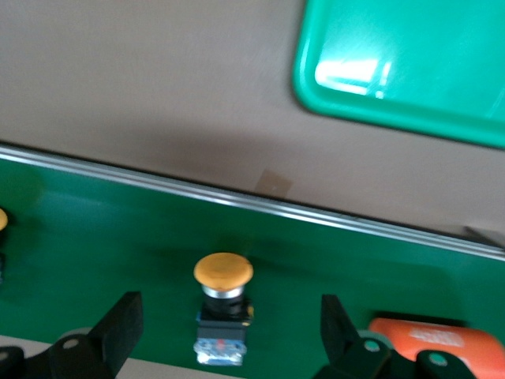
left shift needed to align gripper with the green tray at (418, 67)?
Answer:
Nope.
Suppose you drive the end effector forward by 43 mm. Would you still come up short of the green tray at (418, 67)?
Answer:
Yep.
